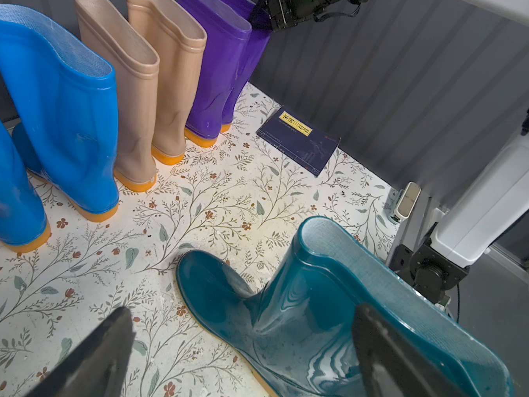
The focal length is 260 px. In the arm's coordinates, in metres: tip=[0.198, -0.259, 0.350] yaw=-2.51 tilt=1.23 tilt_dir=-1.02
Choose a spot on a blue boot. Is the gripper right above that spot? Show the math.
Blue boot: at (59, 79)
Going straight down, the gripper lands at: (181, 396)
Offset right in the image ~ -0.177 m
Offset up in the image ~ 0.225 m
Image right, in the arm's axes = (cos(yaw), sin(yaw)) = (cos(-2.51), sin(-2.51)) = (-0.807, -0.590)
Image up, in the arm's axes = (-sin(yaw), cos(yaw)) = (0.590, -0.807)
Move = offset right * image right + offset up * image up = -0.177 * (-0.807, -0.590) + 0.225 * (0.590, -0.807) = (0.276, -0.077) m
New position = tip + move = (0.198, -0.259) + (0.276, -0.077) = (0.474, -0.336) m
Length of the move = sqrt(0.276**2 + (-0.077)**2) = 0.287 m
Lined up (within 0.02 m)? 0.287 >= 0.02, so no
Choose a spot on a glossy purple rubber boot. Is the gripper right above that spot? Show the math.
Glossy purple rubber boot: at (229, 30)
Going straight down, the gripper lands at: (181, 396)
Offset right in the image ~ -0.003 m
Offset up in the image ~ 0.400 m
Image right, in the arm's axes = (cos(yaw), sin(yaw)) = (cos(-2.51), sin(-2.51)) = (-0.807, -0.590)
Image up, in the arm's axes = (-sin(yaw), cos(yaw)) = (0.590, -0.807)
Move = offset right * image right + offset up * image up = -0.003 * (-0.807, -0.590) + 0.400 * (0.590, -0.807) = (0.238, -0.321) m
New position = tip + move = (0.198, -0.259) + (0.238, -0.321) = (0.436, -0.580) m
Length of the move = sqrt(0.238**2 + (-0.321)**2) = 0.400 m
Lined up (within 0.02 m)? 0.400 >= 0.02, so no
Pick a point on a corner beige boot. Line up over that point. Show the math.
Corner beige boot: at (111, 38)
Going straight down, the gripper lands at: (181, 396)
Offset right in the image ~ -0.141 m
Offset up in the image ~ 0.285 m
Image right, in the arm's axes = (cos(yaw), sin(yaw)) = (cos(-2.51), sin(-2.51)) = (-0.807, -0.590)
Image up, in the arm's axes = (-sin(yaw), cos(yaw)) = (0.590, -0.807)
Move = offset right * image right + offset up * image up = -0.141 * (-0.807, -0.590) + 0.285 * (0.590, -0.807) = (0.282, -0.147) m
New position = tip + move = (0.198, -0.259) + (0.282, -0.147) = (0.480, -0.406) m
Length of the move = sqrt(0.282**2 + (-0.147)**2) = 0.318 m
Lined up before moving (within 0.02 m)? 0.318 >= 0.02, so no
